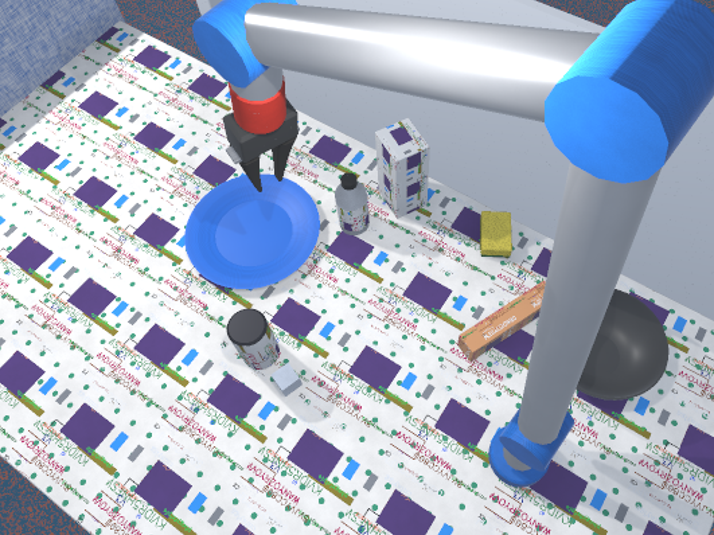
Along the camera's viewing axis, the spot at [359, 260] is 121 centimetres out.
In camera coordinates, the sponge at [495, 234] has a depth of 118 centimetres.
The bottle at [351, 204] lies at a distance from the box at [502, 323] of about 34 centimetres.
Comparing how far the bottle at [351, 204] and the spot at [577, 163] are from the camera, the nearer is the spot at [577, 163].
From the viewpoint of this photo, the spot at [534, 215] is 162 centimetres away.
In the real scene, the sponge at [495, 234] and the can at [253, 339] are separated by 49 centimetres, point to point.
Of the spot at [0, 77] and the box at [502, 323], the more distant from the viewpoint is the spot at [0, 77].
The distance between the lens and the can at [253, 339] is 102 centimetres.
